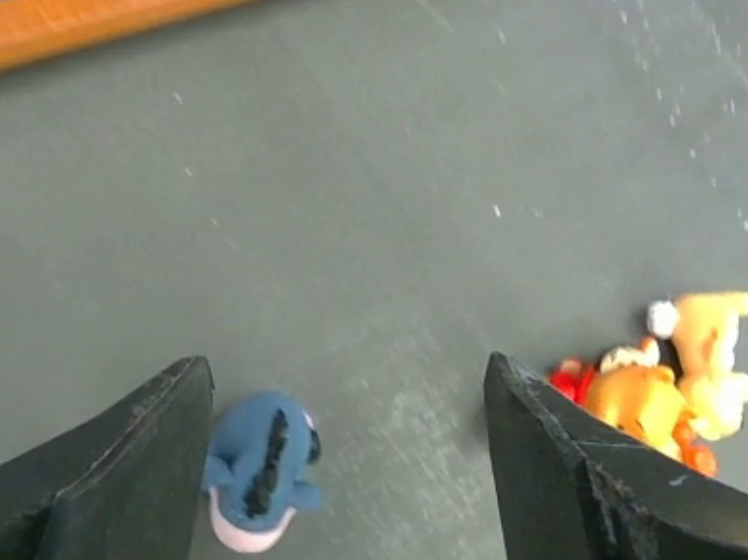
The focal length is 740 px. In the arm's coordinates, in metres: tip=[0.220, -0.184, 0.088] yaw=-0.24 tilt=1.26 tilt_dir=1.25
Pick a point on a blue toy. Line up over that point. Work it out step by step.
Blue toy: at (264, 445)
Where the gripper would land: (300, 418)
Gap right in the picture ≈ -0.009 m
Gap up in the picture ≈ -0.007 m
Picture right, in the arm's axes = (cos(yaw), sin(yaw)) = (cos(-0.24), sin(-0.24)) = (0.971, -0.238)
Picture up, in the arm's axes = (-sin(yaw), cos(yaw)) = (0.238, 0.971)
Move = gap right × picture right + gap up × picture up = -0.009 × (0.971, -0.238) + (-0.007) × (0.238, 0.971) = (-0.010, -0.005) m
New position = tip + move = (0.220, -0.184) + (-0.010, -0.005) = (0.210, -0.189) m
Length of the move = √((-0.010)² + (-0.005)²) = 0.011 m
Lined up to begin with (within 0.02 m)? 0.011 < 0.02, so yes
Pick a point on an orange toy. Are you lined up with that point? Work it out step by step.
Orange toy: at (699, 325)
Where the gripper would land: (300, 418)
Gap right in the picture ≈ 0.140 m
Gap up in the picture ≈ 0.042 m
Picture right, in the arm's axes = (cos(yaw), sin(yaw)) = (cos(-0.24), sin(-0.24)) = (0.971, -0.238)
Picture up, in the arm's axes = (-sin(yaw), cos(yaw)) = (0.238, 0.971)
Move = gap right × picture right + gap up × picture up = 0.140 × (0.971, -0.238) + 0.042 × (0.238, 0.971) = (0.146, 0.007) m
New position = tip + move = (0.220, -0.184) + (0.146, 0.007) = (0.366, -0.177) m
Length of the move = √(0.146² + 0.007²) = 0.146 m
Lined up (within 0.02 m)? 0.146 ≥ 0.02, so no
